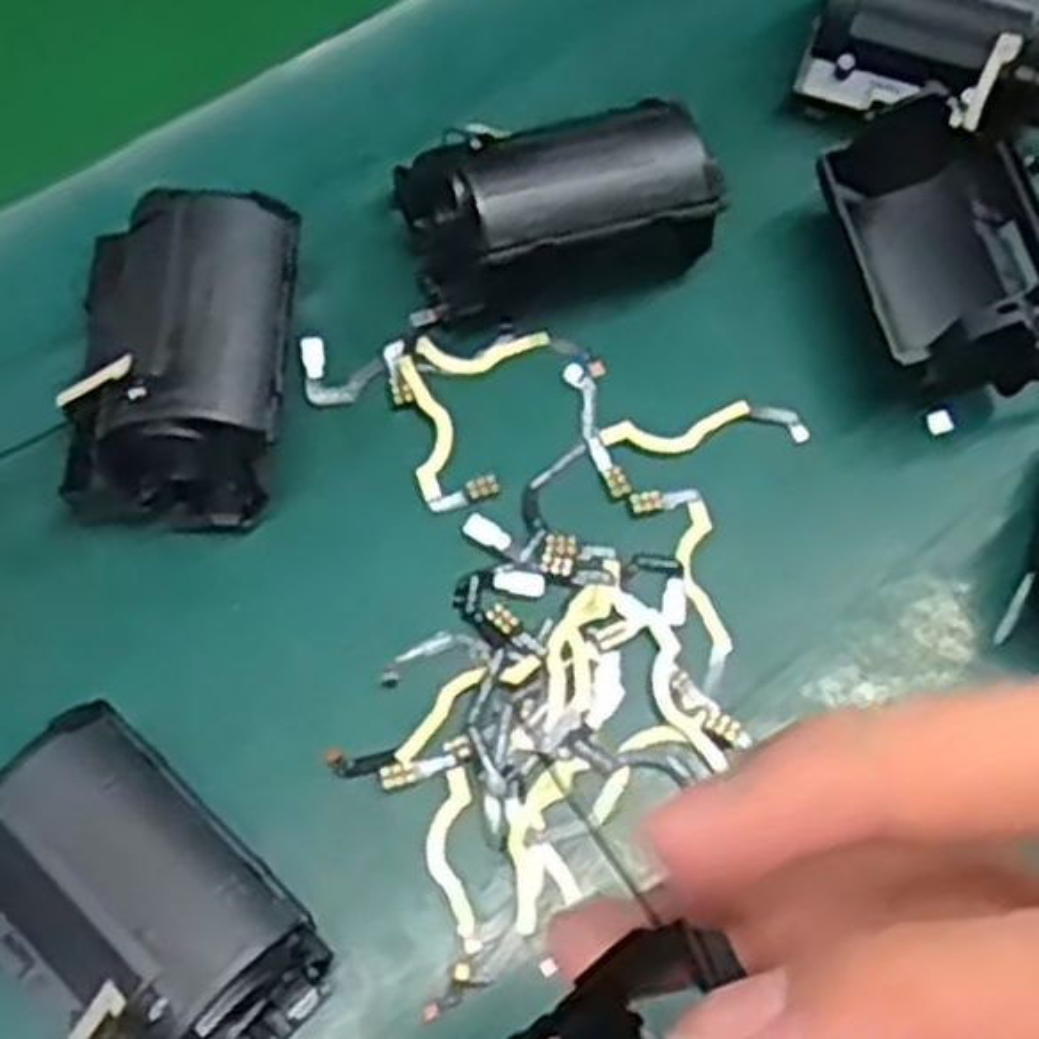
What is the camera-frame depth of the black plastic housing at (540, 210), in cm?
33.3
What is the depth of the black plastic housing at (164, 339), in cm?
31.2
